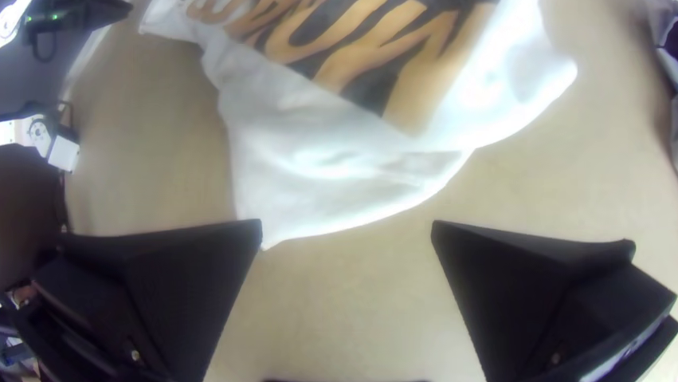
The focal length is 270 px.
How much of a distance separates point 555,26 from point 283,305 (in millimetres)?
310

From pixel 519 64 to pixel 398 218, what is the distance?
0.142 m

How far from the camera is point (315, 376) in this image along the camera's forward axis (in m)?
0.154

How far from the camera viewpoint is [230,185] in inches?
7.83

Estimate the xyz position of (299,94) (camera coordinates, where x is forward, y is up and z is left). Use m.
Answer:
(0.165, 0.061, 0.025)

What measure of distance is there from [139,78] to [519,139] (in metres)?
0.445

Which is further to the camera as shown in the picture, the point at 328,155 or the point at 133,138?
the point at 133,138

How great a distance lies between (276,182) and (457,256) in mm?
127

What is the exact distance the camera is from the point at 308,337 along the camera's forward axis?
161mm

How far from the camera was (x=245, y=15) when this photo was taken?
0.216m

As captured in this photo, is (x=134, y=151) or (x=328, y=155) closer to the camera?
(x=328, y=155)

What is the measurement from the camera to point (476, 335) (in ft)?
0.239

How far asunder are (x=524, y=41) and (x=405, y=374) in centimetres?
25.2

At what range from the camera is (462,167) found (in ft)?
0.510

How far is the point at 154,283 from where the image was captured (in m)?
0.050

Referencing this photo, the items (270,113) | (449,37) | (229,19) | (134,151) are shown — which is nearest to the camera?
(449,37)

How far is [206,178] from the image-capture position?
208 millimetres

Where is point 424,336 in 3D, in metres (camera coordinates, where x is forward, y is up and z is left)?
(0.143, -0.089, -0.050)

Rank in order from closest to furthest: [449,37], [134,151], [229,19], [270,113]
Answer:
[449,37] → [270,113] → [229,19] → [134,151]

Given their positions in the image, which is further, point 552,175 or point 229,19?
point 229,19

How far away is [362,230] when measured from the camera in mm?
166

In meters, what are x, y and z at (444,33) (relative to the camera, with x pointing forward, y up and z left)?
(0.137, 0.094, -0.064)

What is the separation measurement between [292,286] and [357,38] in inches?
6.55
